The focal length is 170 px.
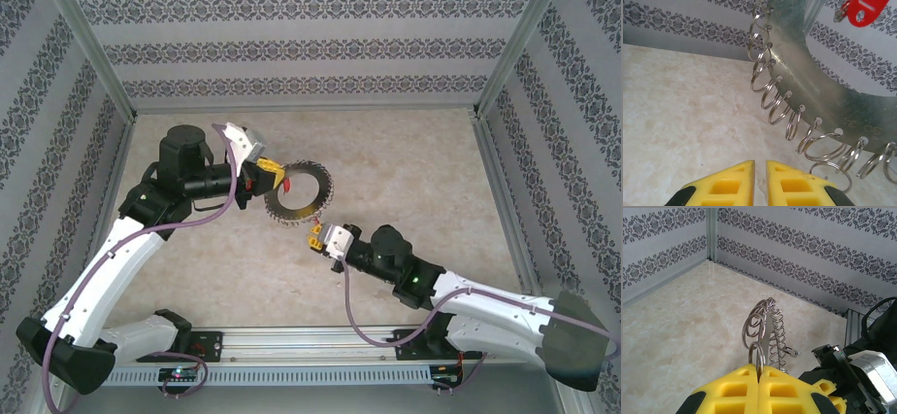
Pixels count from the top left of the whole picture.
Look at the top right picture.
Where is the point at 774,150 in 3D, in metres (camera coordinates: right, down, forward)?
(0.033, 0.106, 0.392)

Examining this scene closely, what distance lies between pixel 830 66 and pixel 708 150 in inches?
24.17

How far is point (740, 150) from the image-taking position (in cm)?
35.8

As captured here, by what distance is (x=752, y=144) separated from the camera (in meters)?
0.383

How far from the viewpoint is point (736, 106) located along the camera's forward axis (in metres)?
0.464

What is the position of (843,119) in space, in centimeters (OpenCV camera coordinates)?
(4.2, 0.8, 8.5)

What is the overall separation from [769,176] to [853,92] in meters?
0.058

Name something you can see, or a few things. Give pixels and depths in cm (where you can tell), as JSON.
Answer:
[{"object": "red-headed key", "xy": [860, 9], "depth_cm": 10.5}, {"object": "keyring", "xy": [790, 126]}]

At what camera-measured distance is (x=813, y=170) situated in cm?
38.9

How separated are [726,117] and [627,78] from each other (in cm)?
24.8

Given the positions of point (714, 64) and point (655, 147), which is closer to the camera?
point (655, 147)

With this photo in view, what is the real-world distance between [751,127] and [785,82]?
0.331 metres

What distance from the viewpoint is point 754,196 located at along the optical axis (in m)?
0.293

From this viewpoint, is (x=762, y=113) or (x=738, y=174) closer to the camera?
(x=738, y=174)

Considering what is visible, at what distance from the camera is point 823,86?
0.295ft

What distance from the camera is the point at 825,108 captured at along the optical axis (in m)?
0.089

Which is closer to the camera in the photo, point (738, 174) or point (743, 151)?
point (738, 174)

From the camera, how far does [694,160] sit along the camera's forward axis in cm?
30.3
